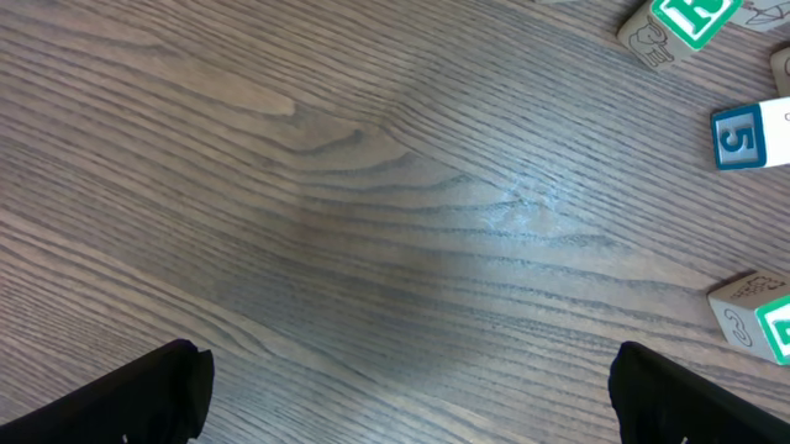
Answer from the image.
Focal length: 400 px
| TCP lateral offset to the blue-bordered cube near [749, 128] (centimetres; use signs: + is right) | +17 |
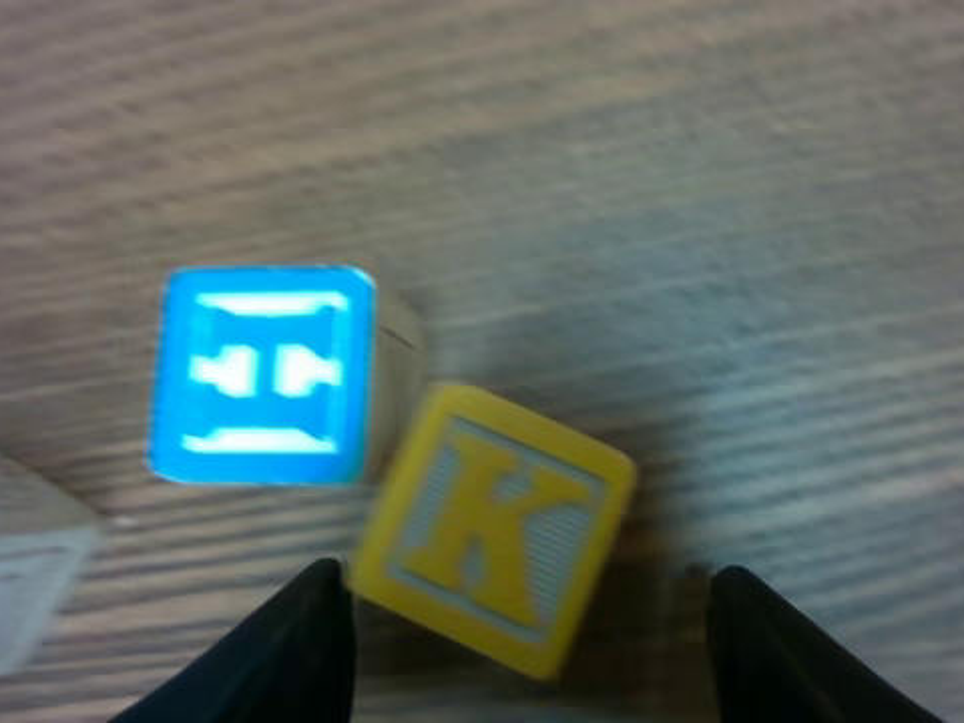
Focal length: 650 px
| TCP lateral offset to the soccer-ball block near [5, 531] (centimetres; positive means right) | -8 |
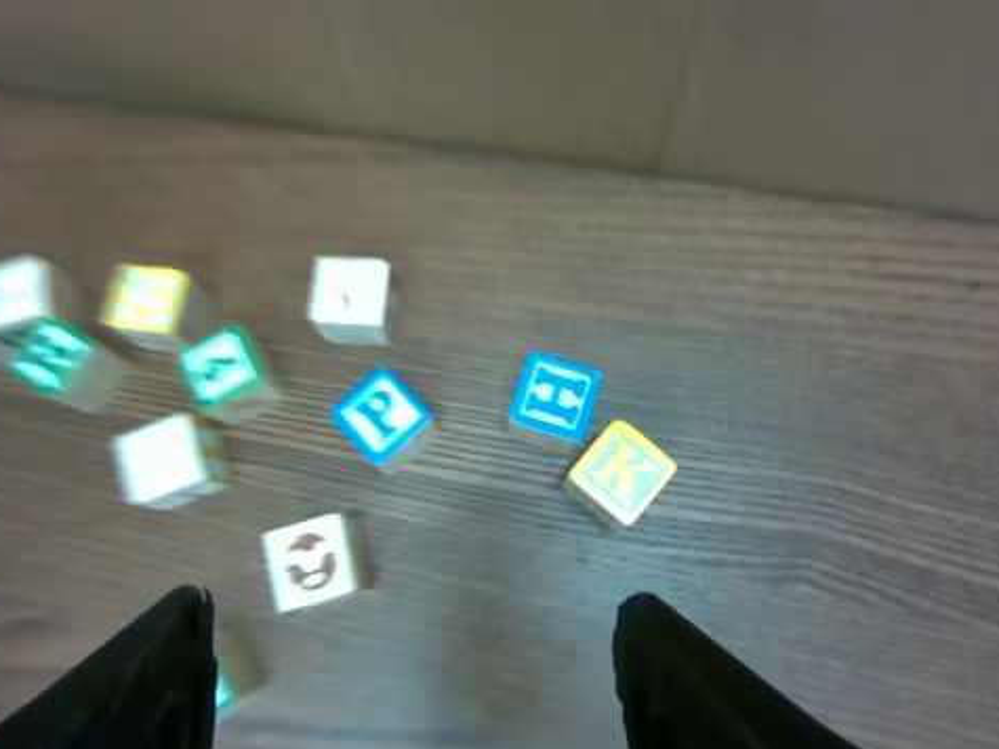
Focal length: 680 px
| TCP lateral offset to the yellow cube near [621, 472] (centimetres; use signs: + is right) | +7 |
